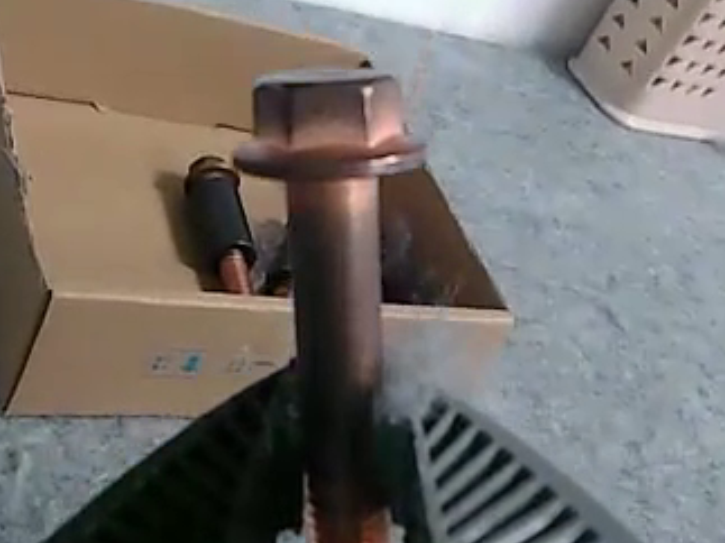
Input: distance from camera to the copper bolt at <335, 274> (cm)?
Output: 10.8 centimeters
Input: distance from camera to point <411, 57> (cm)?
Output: 57.2 centimeters
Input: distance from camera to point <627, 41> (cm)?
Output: 63.3 centimeters
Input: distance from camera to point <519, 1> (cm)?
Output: 62.6 centimeters
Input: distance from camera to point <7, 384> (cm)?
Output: 27.3 centimeters
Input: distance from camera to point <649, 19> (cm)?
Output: 62.0 centimeters
